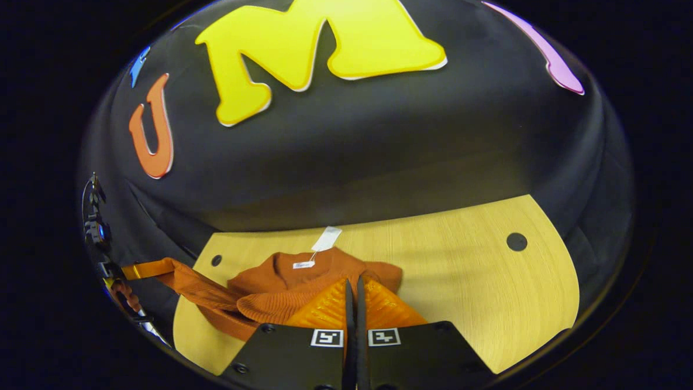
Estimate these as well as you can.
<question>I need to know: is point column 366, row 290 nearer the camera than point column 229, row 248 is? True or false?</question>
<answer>True</answer>
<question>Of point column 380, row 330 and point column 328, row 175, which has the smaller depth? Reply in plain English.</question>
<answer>Point column 380, row 330 is closer.</answer>
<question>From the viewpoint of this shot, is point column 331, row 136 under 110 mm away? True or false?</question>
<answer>False</answer>
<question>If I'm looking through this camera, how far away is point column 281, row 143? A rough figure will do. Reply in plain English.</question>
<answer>About 282 mm from the camera.</answer>
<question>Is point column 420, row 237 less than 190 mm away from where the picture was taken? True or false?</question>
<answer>False</answer>
